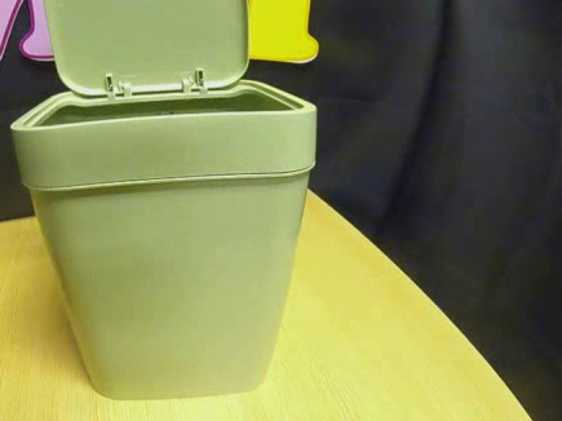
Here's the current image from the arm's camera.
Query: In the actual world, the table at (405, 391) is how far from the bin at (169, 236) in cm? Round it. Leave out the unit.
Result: 31
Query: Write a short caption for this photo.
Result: A green plastic bin with its lid open stands on a light wooden table.
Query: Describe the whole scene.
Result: A pale green plastic bin with a hinged lid flipped open sits on a light wood-grain table with a curved edge. Behind it is a dark, cloth-like backdrop, with parts of purple and yellow cutout shapes showing at the top.
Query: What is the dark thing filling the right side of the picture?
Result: It is a dark backdrop that looks like hanging black fabric.
